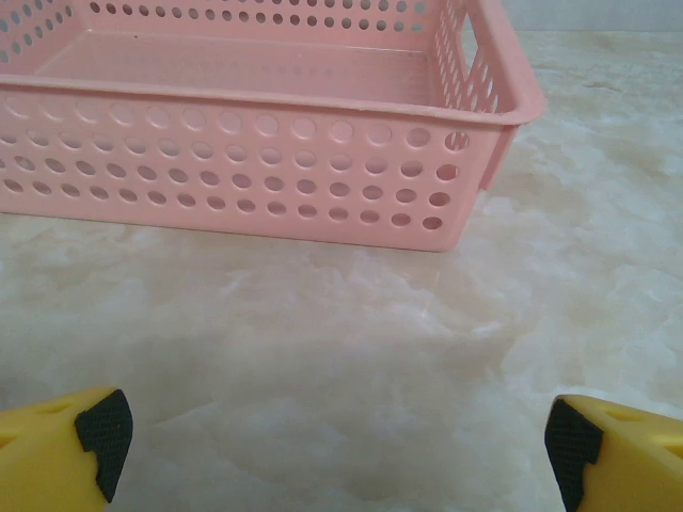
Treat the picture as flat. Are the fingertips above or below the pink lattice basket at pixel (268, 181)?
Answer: Below
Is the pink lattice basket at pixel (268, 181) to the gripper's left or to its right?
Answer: Left
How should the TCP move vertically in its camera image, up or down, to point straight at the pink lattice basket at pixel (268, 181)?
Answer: Up
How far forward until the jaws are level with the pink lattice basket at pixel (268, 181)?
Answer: ~11.6cm
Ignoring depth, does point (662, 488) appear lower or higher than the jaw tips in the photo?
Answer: Lower
